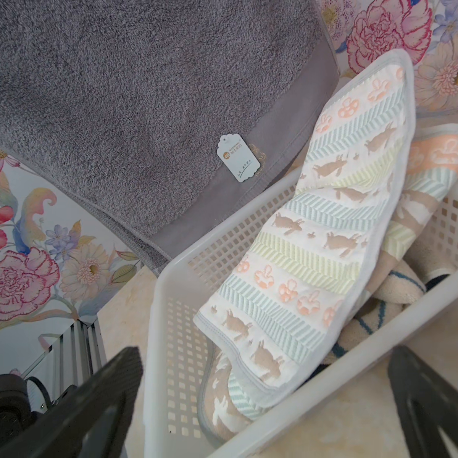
<question>Which way should the camera turn, left or right, for the white basket at (160,317) to leave the frame before whatever is at the centre of the current view does?
1. left
2. right</question>
<answer>2. right</answer>
<question>Would someone who claims the grey towel at (105,79) lies right of the image centre be mistaken?
1. yes
2. no</question>
<answer>1. yes</answer>
